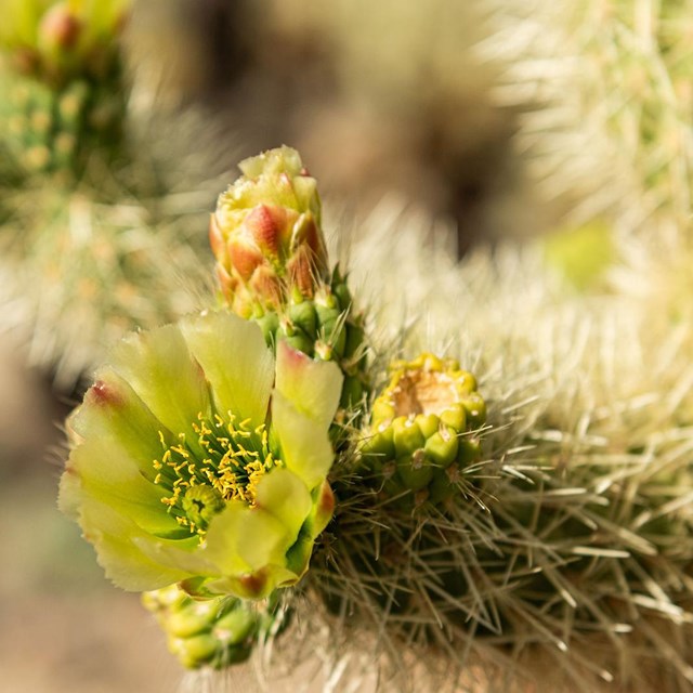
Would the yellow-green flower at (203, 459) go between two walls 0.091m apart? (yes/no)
Yes.
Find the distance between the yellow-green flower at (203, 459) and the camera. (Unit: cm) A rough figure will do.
21cm.
